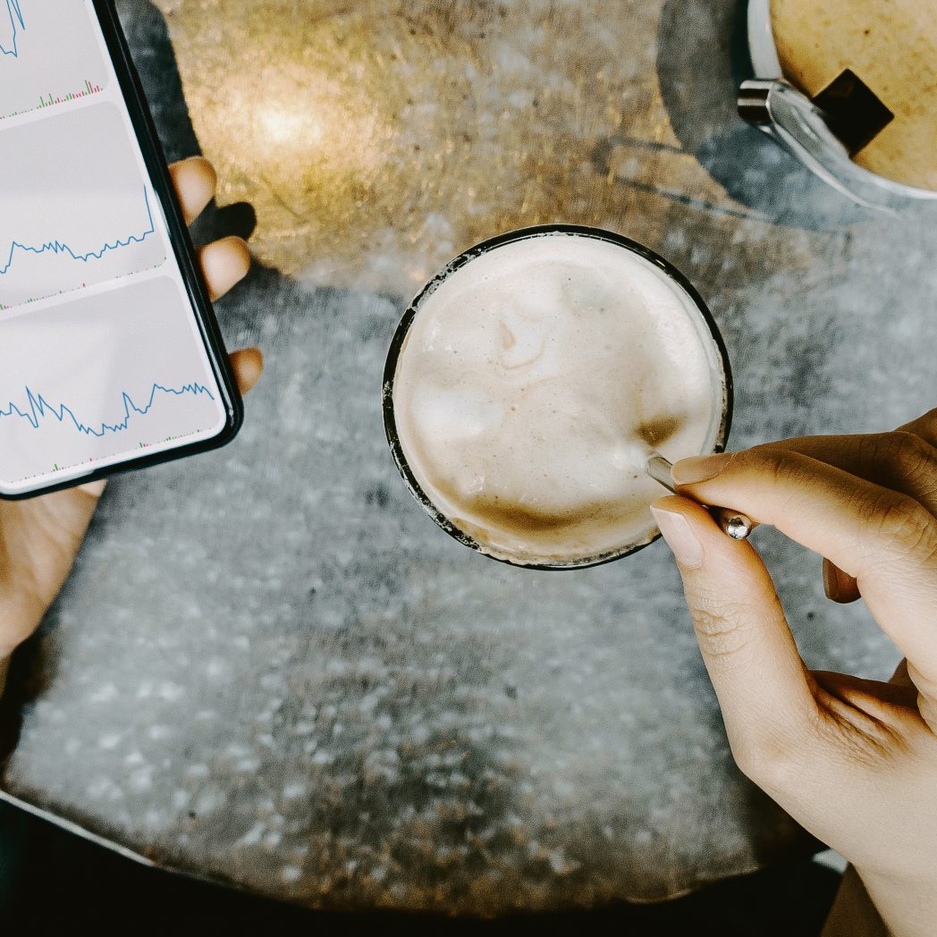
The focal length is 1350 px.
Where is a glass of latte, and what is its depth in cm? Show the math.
Position in the image: (554, 392)
Endpoints: (435, 520), (669, 264)
Span in pixels = √((669 - 435)² + (520 - 264)²) = 347 px
Real span ≈ 8.9 cm
Depth = focal length · real span / span in pixels = 1350 · 8.9 / 347 = 34.6 cm
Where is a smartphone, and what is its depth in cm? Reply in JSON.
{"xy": [21, 189], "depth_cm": 34.1}
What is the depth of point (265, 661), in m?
0.378
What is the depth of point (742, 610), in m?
0.316
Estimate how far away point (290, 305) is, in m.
0.372
